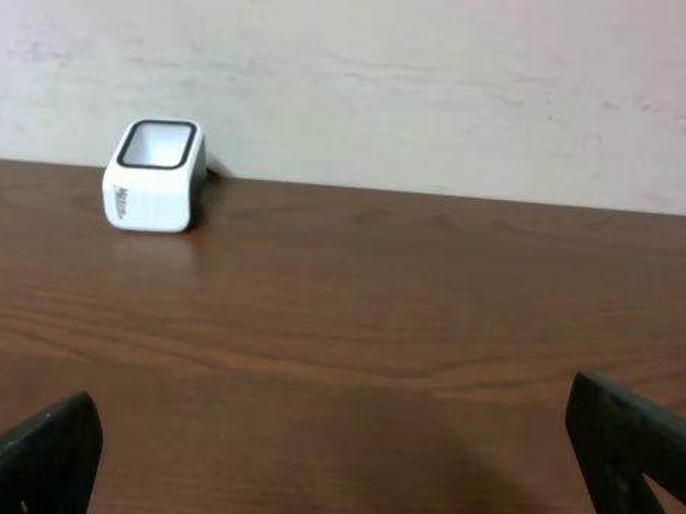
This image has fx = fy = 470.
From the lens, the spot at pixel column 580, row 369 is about 359 millimetres away.
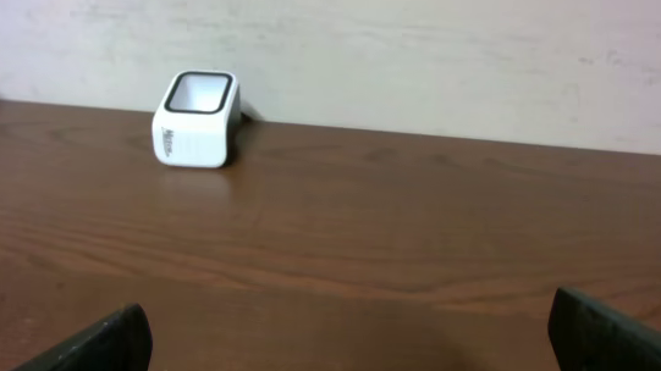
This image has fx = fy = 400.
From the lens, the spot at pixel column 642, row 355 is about 64 millimetres away.
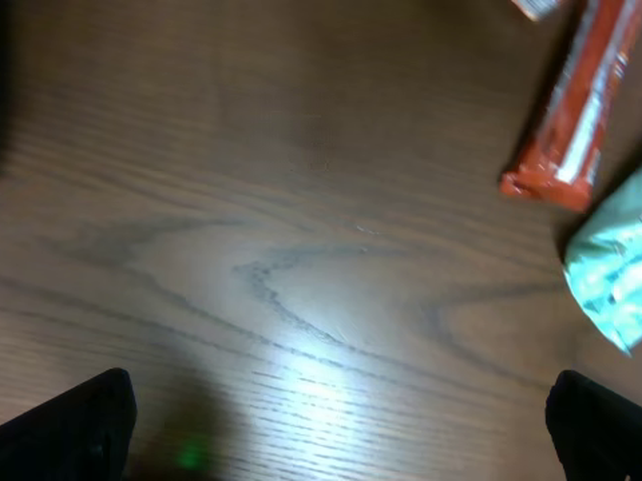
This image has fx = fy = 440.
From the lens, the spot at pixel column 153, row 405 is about 293 millimetres away.
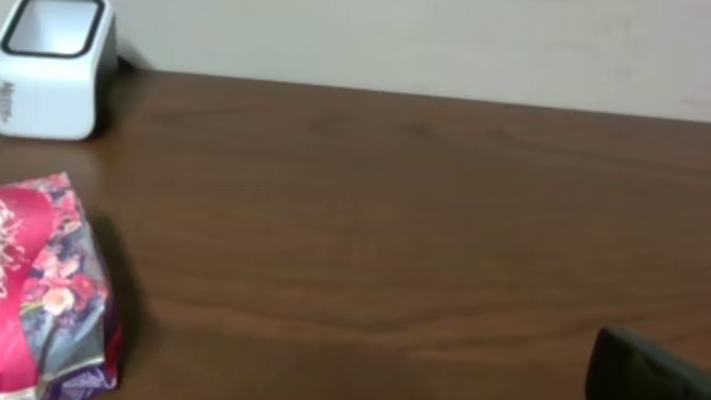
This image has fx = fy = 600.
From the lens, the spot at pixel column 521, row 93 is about 631 millimetres away.
